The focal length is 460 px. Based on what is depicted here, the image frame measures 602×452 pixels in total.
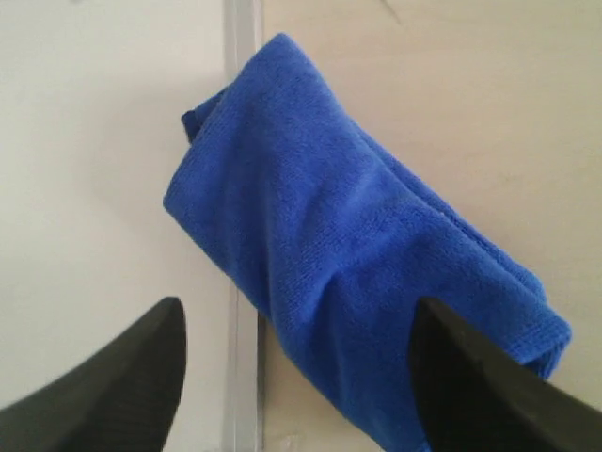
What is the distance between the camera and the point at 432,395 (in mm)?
78

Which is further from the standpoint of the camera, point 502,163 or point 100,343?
point 100,343

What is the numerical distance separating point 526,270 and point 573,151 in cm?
5.0

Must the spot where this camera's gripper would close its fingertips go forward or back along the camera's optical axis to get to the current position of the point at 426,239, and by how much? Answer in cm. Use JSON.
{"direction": "forward", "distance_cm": 3.2}

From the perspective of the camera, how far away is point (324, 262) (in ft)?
0.518

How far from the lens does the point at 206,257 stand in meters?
0.220

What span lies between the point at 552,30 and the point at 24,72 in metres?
0.263

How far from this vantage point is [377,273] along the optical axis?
0.156 meters

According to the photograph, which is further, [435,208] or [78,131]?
[78,131]

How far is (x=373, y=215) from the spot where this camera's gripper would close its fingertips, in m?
0.054

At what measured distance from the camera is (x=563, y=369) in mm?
177

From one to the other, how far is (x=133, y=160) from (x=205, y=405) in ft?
0.539

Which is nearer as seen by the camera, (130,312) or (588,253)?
(588,253)

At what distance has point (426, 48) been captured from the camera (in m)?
0.201

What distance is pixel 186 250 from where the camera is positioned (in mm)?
224

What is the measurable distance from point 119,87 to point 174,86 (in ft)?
0.105

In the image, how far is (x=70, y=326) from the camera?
0.784 feet

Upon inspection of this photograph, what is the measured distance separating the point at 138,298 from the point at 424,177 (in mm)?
148

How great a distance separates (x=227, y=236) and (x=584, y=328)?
0.456 feet

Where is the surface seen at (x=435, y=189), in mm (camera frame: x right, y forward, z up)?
(57, 195, 7)

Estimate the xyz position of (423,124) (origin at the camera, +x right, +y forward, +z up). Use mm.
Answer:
(53, 199, 35)

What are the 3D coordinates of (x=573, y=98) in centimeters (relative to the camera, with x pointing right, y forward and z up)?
(10.7, 18.3, 4.2)

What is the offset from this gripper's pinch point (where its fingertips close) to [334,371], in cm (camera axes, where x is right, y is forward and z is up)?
(1.2, 3.8, -2.4)

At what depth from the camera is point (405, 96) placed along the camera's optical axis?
0.202 meters

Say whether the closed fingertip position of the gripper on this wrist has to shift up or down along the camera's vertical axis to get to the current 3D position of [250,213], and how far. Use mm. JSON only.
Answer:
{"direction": "up", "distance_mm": 29}
